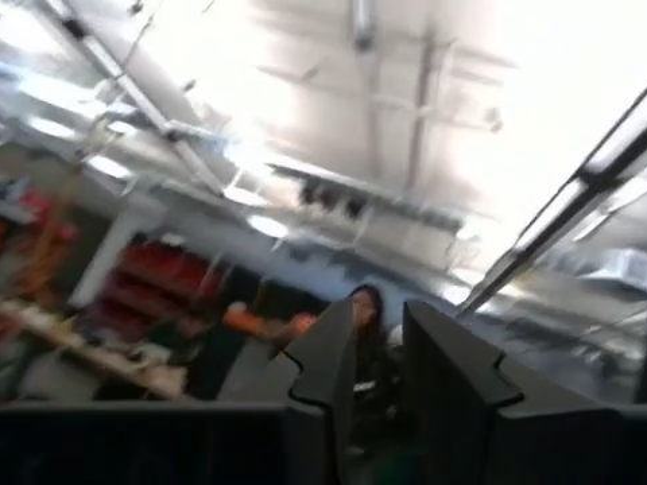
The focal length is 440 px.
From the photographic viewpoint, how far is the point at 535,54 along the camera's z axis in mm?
2006

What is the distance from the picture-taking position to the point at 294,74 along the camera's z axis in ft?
9.561

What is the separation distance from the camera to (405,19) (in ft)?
7.230

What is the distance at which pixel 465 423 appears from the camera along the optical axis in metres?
0.067

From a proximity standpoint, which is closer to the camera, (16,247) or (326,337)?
(326,337)

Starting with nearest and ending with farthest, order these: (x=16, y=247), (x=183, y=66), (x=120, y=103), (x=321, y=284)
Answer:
(x=16, y=247) → (x=183, y=66) → (x=120, y=103) → (x=321, y=284)

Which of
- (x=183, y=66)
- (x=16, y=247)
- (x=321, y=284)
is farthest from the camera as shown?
(x=321, y=284)

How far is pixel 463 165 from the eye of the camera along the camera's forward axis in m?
2.886

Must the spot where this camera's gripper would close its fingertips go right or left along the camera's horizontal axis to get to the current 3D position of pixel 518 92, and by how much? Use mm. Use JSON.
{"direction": "right", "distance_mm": 1003}

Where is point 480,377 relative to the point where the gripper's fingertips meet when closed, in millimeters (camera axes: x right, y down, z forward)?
(8, 0, -44)

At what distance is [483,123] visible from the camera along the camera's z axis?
2.511 m

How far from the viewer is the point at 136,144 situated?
14.925 feet

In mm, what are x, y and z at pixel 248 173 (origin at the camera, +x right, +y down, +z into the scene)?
(-706, -660, 4212)

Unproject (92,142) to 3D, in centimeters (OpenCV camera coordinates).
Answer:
(-238.8, -103.9, 463.5)

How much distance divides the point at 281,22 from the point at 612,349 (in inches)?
154.95

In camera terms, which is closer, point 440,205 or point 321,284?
point 440,205

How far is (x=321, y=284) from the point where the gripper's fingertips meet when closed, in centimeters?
463.7

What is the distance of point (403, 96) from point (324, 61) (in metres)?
0.533

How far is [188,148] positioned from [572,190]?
3.480 metres

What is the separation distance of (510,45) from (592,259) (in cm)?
175.4

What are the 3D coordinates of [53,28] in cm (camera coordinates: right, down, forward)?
(-195.7, -155.0, 326.0)

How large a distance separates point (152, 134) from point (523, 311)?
151.76 inches

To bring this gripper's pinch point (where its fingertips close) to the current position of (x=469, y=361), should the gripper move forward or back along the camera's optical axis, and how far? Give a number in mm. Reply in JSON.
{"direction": "back", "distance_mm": 39}

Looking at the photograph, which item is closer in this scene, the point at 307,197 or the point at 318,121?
the point at 318,121

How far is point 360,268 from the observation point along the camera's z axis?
186.91 inches

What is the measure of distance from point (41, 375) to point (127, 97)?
2263 millimetres

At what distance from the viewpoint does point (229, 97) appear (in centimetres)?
346.2
